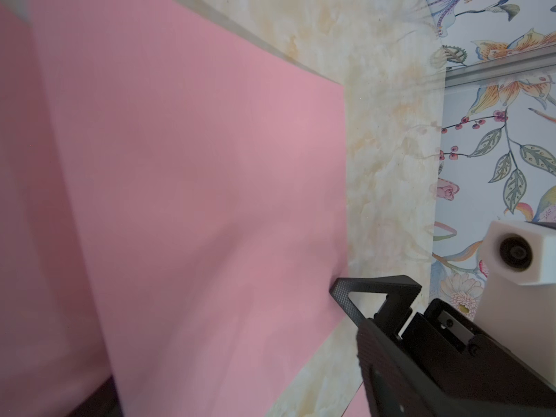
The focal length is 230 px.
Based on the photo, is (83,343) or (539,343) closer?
(83,343)

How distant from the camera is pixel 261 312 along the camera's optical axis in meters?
0.14

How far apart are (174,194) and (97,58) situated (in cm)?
4.6

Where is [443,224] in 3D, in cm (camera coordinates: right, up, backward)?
(43.1, -3.9, -63.0)

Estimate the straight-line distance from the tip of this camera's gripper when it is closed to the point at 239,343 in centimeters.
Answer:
3.8

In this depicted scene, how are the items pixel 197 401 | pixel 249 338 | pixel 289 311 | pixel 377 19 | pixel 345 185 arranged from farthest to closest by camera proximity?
pixel 377 19 > pixel 345 185 > pixel 289 311 > pixel 249 338 > pixel 197 401

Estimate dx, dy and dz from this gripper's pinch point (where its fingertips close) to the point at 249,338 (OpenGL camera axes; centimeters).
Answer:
(-1.2, -1.9, -3.3)

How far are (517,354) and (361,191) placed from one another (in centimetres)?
14.3

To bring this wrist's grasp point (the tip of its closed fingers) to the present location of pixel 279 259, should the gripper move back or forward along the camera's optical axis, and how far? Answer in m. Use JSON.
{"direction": "forward", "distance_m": 0.045}

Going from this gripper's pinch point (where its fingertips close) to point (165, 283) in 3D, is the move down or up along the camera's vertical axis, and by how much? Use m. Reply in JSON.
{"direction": "up", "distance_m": 0.021}

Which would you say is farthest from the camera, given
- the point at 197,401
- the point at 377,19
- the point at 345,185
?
the point at 377,19

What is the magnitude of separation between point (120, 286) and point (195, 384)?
0.193 feet

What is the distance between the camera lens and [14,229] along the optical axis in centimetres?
5.9

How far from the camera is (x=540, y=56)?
487 millimetres

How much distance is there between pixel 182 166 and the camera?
0.300ft

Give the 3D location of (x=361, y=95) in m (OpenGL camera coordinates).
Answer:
(0.076, 0.097, -0.213)

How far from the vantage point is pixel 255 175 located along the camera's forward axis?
0.12m

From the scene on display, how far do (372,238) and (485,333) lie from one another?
0.376 feet

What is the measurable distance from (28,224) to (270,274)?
0.341 ft

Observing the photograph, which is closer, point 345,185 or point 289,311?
point 289,311

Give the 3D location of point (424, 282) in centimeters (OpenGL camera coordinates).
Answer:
(31.3, -14.9, -51.8)

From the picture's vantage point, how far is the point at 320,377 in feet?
0.65

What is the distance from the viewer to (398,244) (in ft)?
1.14

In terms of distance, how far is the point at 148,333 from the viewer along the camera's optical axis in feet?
0.29

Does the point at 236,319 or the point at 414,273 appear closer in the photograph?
the point at 236,319

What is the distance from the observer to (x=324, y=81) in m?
0.17
